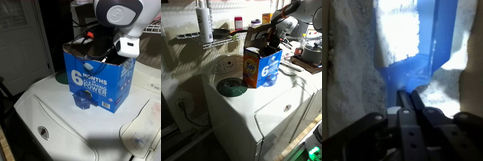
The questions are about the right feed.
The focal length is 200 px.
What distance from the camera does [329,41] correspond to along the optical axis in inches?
7.80

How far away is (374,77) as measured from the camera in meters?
0.237

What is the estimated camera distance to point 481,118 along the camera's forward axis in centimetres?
12.9

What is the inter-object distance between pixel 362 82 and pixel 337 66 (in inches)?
1.59

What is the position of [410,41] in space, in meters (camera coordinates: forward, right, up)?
(0.162, 0.006, 0.031)

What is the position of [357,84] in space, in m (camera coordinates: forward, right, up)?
(0.223, -0.051, -0.005)

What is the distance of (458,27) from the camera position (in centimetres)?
24.8

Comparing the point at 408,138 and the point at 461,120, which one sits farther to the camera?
the point at 461,120

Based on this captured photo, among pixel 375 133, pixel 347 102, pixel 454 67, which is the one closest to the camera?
pixel 375 133

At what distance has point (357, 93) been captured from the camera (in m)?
0.224

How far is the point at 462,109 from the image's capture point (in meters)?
0.260

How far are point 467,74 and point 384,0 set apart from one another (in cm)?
14.4

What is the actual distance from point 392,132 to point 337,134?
3.5 centimetres

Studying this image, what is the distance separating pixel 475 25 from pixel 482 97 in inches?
3.20

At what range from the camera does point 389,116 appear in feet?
0.436

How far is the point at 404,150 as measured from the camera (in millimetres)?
87

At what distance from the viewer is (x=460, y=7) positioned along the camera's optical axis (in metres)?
0.239

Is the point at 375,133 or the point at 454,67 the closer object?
the point at 375,133

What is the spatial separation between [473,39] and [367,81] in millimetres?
132

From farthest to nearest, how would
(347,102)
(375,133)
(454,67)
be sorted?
1. (454,67)
2. (347,102)
3. (375,133)

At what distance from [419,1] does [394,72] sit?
0.058 meters

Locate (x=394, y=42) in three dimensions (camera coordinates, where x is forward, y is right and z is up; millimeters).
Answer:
(163, -7, 31)
